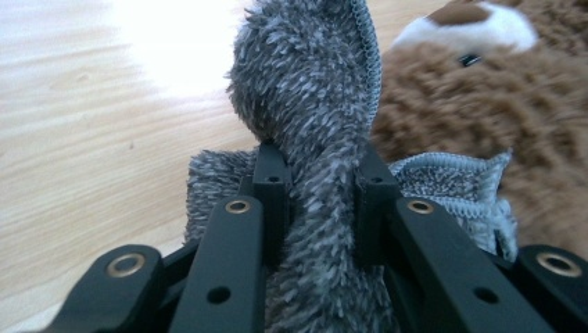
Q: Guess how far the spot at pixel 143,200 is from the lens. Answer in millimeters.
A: 188 millimeters
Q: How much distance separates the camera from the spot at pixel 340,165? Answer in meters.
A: 0.086 meters
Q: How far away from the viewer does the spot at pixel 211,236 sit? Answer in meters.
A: 0.065 meters
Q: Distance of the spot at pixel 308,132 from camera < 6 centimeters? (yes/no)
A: no
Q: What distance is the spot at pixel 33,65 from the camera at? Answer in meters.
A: 0.250 meters
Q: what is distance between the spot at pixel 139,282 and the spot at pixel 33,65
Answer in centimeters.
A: 29.2 centimeters
